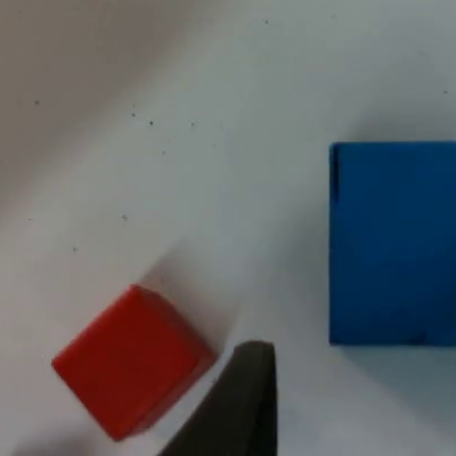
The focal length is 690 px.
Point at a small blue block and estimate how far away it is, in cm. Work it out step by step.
Pixel: (434, 227)
Endpoints: (436, 143), (436, 344)
Apparent span = 344 - 143 = 201 px
Physical span ≈ 5.0 cm
Depth = focal length · physical span / apparent span = 690 · 5.0 / 201 = 17.2 cm
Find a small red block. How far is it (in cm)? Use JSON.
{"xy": [138, 358], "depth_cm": 18.6}
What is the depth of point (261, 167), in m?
0.226
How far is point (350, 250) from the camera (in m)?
0.170
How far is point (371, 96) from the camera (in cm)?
23.1
